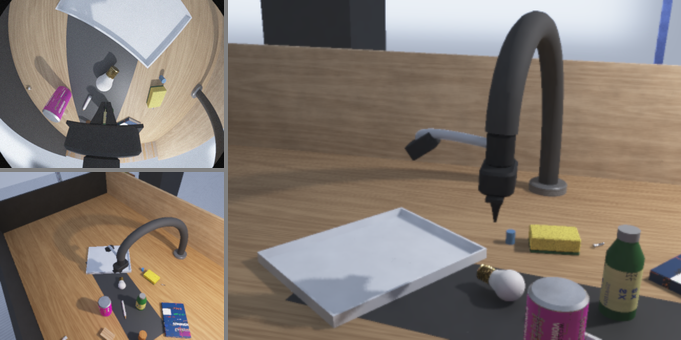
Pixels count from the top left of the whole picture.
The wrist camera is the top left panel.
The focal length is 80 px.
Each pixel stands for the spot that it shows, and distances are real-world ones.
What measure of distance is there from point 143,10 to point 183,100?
0.45 m

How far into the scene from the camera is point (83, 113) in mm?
359

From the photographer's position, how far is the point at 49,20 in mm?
131

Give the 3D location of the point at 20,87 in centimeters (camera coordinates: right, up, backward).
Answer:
(-52.4, -2.1, -25.1)

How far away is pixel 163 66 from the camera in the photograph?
216 millimetres

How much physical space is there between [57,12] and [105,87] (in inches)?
10.07

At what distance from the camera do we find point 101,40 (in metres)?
0.18

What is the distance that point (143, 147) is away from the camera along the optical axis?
0.73m

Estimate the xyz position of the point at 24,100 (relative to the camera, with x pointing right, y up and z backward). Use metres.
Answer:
(-0.527, -0.098, -0.277)

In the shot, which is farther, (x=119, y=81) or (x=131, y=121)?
(x=131, y=121)

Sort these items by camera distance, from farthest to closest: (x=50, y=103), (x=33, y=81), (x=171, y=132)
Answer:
(x=171, y=132)
(x=33, y=81)
(x=50, y=103)

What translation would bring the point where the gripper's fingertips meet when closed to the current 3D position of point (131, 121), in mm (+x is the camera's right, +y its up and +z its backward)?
(107, -159, -234)

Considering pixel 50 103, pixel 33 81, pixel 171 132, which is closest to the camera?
pixel 50 103

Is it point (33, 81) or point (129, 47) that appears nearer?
point (129, 47)

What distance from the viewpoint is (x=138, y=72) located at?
0.758 feet

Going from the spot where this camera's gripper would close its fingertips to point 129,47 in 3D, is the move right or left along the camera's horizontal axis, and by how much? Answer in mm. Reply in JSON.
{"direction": "right", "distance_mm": 55}

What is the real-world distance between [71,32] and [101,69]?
135 mm

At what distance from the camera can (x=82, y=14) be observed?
136 mm

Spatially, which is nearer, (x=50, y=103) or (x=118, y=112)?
(x=50, y=103)

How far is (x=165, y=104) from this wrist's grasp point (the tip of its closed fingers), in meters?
0.34

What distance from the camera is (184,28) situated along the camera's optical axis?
0.13m

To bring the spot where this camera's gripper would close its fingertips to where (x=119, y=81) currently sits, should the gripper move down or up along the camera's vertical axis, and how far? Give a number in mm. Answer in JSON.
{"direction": "up", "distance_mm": 39}

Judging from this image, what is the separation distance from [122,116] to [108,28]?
0.36 m

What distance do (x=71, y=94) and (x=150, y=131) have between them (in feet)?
2.06

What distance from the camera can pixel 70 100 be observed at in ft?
1.02

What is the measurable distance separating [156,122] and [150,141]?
2.115ft

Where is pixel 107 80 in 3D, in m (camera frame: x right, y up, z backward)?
(-0.011, 0.009, -0.204)
